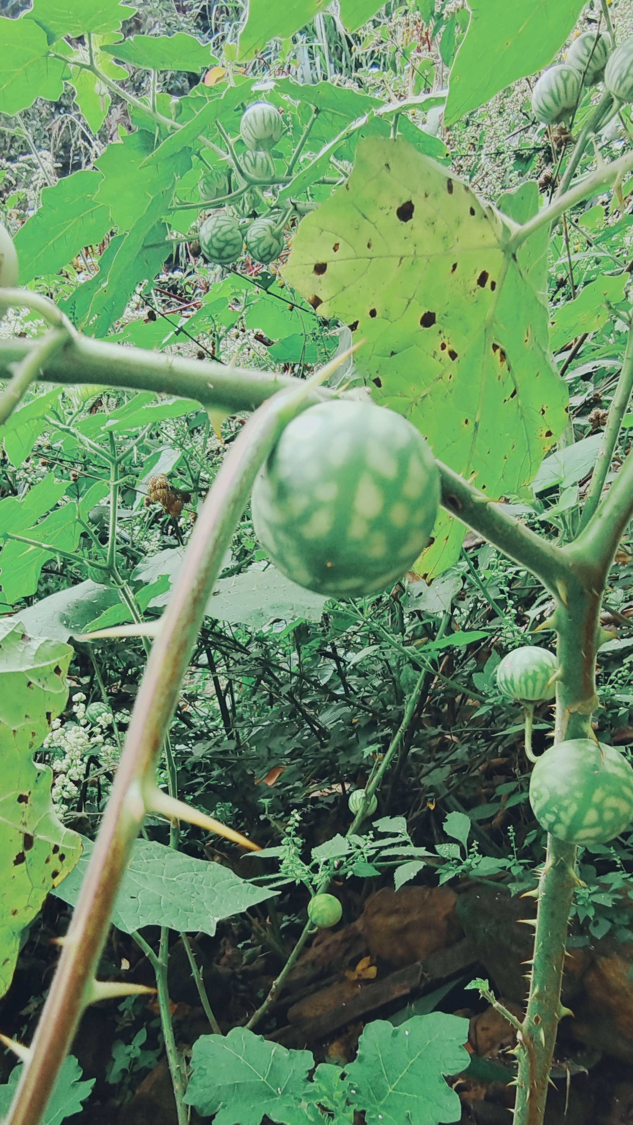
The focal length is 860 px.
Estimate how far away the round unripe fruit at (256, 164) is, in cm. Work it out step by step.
Edges: (240, 166), (274, 166)
Real size ≈ 1.9 cm
Size in the image = 274 - 240 = 34 px
Distance from the camera = focal length × real size / size in the image = 860 × 1.9 / 34 = 48.1 cm
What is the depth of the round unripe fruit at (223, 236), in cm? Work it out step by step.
Edges: (221, 214), (221, 265)
Real size ≈ 2.9 cm
Size in the image = 265 - 214 = 51 px
Distance from the camera = focal length × real size / size in the image = 860 × 2.9 / 51 = 48.9 cm
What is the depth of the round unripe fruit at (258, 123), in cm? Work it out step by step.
Edges: (259, 101), (259, 150)
Real size ≈ 2.6 cm
Size in the image = 150 - 101 = 49 px
Distance from the camera = focal length × real size / size in the image = 860 × 2.6 / 49 = 45.6 cm
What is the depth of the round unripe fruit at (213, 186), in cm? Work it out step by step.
Edges: (213, 169), (213, 199)
Real size ≈ 1.8 cm
Size in the image = 199 - 169 = 30 px
Distance from the camera = focal length × real size / size in the image = 860 × 1.8 / 30 = 51.6 cm
